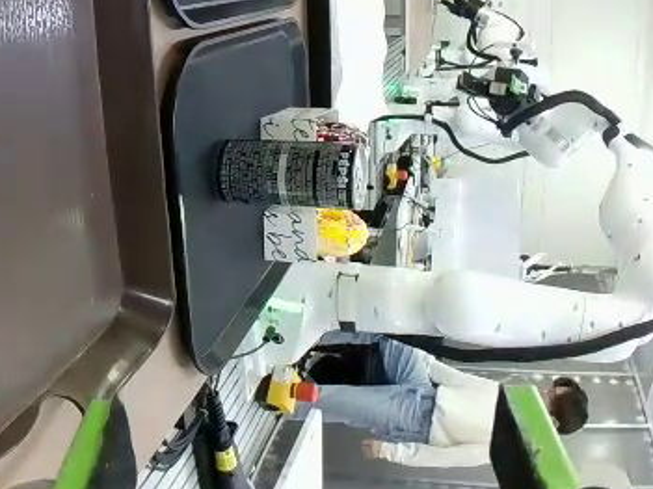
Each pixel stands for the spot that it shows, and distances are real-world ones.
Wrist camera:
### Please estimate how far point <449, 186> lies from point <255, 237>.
Roughly 209 centimeters

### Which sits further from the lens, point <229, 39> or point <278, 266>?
Point <278, 266>

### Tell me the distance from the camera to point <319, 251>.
Roughly 67 centimeters

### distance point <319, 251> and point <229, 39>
Roughly 24 centimeters

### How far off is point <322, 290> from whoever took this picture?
Roughly 106 centimeters

